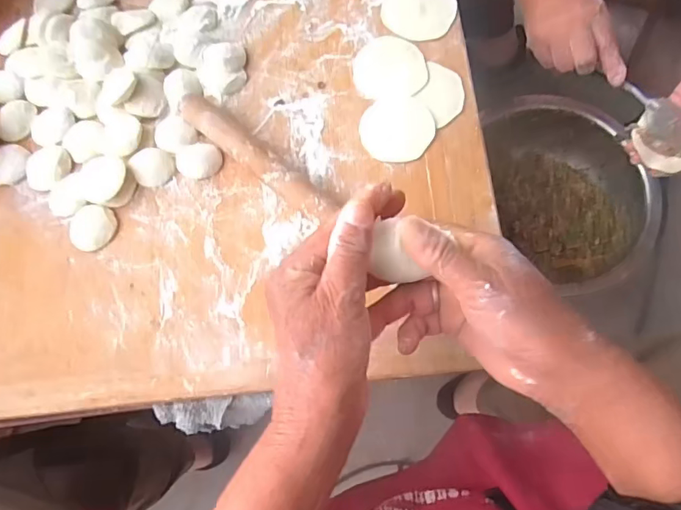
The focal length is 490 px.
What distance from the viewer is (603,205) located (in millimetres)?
679

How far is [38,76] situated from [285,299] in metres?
0.40

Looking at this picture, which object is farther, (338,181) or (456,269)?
(338,181)

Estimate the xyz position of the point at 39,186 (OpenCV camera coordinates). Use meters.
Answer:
(-0.265, -0.061, 0.460)

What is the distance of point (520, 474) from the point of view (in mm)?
430

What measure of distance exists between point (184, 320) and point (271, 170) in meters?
0.14

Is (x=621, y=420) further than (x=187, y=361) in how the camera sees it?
No

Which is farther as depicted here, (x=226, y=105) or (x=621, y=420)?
(x=226, y=105)

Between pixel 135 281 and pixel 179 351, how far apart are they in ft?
0.24

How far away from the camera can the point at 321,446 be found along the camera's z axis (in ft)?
0.77

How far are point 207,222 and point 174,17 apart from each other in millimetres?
223

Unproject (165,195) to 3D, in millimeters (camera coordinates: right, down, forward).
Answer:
(-154, -53, 450)

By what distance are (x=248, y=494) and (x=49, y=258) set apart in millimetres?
310

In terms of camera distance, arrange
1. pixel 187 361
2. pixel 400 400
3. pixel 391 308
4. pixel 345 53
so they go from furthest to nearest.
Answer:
pixel 400 400 > pixel 345 53 > pixel 187 361 > pixel 391 308

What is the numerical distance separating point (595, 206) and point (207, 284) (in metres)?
0.55

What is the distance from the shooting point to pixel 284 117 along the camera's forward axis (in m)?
0.47

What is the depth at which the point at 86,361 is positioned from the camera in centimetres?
41.1

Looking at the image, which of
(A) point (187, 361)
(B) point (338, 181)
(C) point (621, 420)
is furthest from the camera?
(B) point (338, 181)

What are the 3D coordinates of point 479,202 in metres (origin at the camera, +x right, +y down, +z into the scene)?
(0.122, -0.046, 0.418)

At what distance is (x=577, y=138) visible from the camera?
0.71m

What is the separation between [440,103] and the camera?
1.482 ft

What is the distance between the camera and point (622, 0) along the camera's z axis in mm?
1189

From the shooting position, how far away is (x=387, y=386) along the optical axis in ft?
2.92
